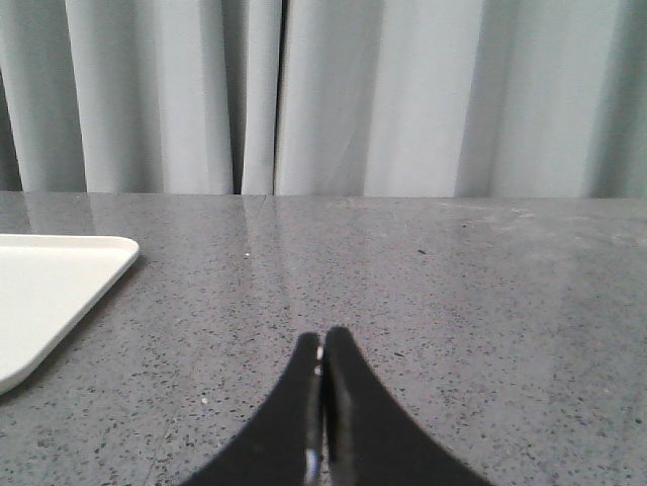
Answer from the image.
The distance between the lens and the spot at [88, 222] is 53.5 cm.
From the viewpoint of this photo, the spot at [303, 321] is 34.6 cm away.
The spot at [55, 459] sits 22.8 cm from the camera.
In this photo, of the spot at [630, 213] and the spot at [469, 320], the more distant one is the spot at [630, 213].
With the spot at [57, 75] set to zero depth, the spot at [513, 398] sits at -36.3 cm.
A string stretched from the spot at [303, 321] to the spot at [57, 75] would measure 50.4 cm.
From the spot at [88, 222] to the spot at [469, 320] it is 40.4 cm.
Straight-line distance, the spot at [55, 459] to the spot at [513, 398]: 23.0 cm.
